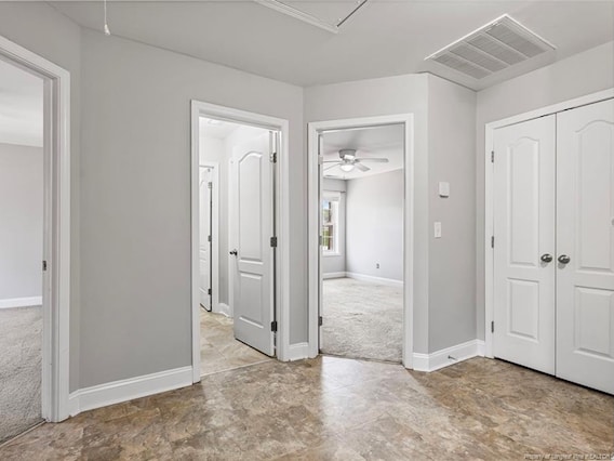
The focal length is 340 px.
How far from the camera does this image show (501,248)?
3158 millimetres

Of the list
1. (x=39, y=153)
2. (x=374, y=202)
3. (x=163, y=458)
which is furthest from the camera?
(x=374, y=202)

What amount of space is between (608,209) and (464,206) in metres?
0.98

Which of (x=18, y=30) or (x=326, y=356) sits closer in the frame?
(x=18, y=30)

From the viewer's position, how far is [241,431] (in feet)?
6.57

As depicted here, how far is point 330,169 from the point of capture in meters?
7.50

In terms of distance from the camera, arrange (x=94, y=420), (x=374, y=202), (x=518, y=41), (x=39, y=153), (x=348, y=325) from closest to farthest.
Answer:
(x=94, y=420) → (x=518, y=41) → (x=348, y=325) → (x=39, y=153) → (x=374, y=202)

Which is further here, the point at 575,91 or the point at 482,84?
the point at 482,84

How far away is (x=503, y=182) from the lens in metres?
3.13

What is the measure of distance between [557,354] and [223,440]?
264 centimetres

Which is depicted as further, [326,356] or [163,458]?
[326,356]

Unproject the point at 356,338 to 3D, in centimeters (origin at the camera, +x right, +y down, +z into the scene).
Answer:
(54, 120, 381)

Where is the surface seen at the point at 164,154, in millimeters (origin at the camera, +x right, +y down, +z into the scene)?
(-1062, -568, 2491)

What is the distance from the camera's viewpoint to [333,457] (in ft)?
5.83

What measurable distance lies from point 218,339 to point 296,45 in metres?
2.93

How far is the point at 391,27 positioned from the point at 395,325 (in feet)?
11.1

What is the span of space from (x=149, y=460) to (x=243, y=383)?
3.14ft

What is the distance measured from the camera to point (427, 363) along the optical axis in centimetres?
291

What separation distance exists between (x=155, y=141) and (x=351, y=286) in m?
5.89

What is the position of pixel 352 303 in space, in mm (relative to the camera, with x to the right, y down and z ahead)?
(771, 1237, 5793)

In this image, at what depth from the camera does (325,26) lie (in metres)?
2.19

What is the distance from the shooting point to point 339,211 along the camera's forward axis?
29.5 feet

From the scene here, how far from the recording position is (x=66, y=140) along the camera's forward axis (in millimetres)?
2060
